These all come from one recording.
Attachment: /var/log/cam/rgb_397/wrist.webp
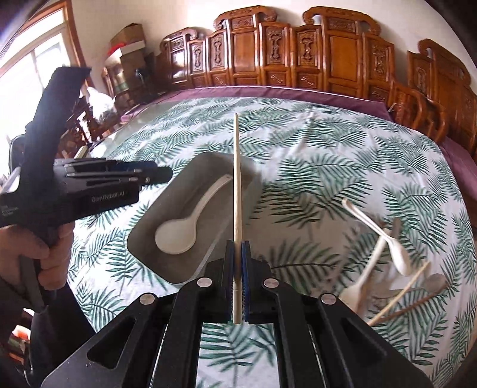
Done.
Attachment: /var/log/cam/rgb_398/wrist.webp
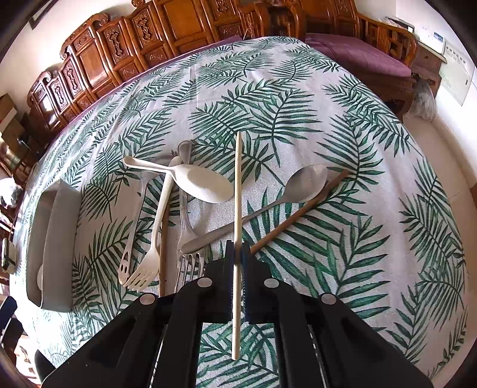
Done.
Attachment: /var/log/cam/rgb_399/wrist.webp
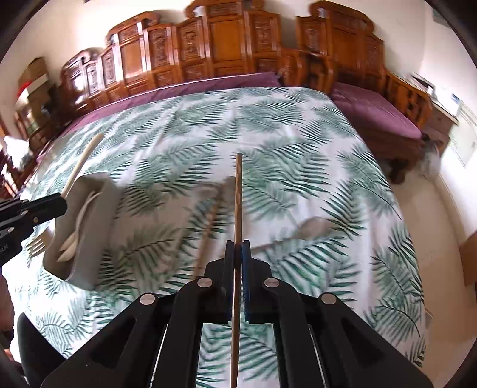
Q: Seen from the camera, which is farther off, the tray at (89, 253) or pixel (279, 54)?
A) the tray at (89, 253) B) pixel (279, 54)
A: B
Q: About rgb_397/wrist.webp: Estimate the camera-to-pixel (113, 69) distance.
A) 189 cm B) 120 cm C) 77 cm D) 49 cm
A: B
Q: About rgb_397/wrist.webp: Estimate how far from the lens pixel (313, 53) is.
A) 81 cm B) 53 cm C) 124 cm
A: A
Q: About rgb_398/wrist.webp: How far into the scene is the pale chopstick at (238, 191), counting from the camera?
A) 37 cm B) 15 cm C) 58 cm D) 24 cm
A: B
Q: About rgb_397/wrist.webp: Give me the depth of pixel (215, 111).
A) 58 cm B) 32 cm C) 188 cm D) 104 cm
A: A
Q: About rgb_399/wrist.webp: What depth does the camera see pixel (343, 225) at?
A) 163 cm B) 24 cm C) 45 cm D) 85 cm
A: B
